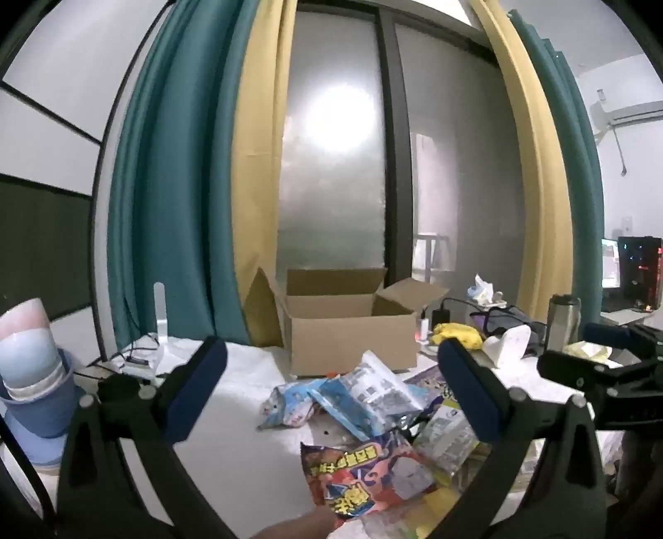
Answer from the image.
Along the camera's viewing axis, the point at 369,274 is 0.685 metres out.
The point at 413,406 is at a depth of 0.273 metres.
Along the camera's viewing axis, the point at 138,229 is 0.510 metres out.
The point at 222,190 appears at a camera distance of 0.519 metres.
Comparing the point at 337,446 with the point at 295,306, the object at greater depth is the point at 295,306.
